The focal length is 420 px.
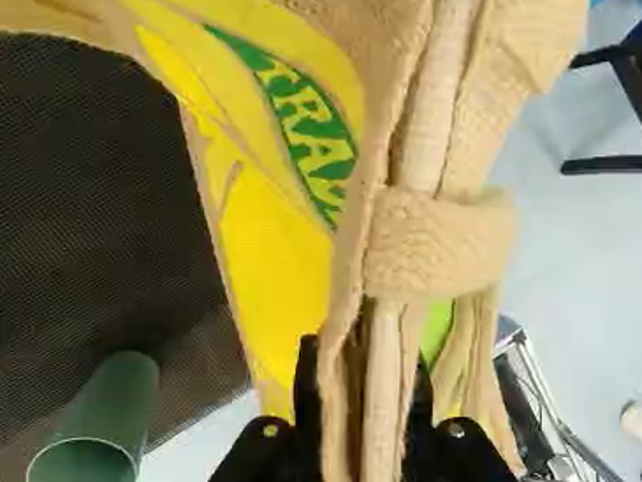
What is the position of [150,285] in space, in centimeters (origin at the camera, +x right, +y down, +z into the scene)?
(-20.2, 5.4, 52.3)

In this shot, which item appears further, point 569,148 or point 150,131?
point 569,148

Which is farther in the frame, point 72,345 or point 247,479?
point 72,345

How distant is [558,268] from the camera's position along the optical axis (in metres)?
1.340

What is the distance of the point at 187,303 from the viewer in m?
0.536

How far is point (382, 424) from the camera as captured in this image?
4.61 inches

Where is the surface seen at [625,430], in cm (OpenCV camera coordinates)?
(119.4, 74.4, 152.5)

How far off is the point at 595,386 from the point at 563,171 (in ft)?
2.717

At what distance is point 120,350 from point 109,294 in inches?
2.87

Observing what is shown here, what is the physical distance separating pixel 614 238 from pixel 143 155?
58.12 inches

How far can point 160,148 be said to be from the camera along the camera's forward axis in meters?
0.498

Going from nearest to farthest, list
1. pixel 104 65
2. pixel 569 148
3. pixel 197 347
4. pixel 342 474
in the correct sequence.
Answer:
pixel 342 474
pixel 104 65
pixel 197 347
pixel 569 148

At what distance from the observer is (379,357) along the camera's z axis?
119 millimetres

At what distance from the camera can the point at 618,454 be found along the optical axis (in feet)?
5.102

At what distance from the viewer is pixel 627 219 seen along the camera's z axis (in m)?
1.343

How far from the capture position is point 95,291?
0.515m

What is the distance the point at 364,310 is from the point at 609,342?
1710mm

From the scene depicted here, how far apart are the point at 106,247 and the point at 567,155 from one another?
1.300 metres

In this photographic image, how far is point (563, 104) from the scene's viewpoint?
4.038 feet

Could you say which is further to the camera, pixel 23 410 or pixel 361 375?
pixel 23 410

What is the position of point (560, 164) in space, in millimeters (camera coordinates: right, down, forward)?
(753, -241, 1268)

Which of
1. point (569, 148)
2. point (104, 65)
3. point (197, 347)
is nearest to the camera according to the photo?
point (104, 65)

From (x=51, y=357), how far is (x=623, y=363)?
175.7 centimetres
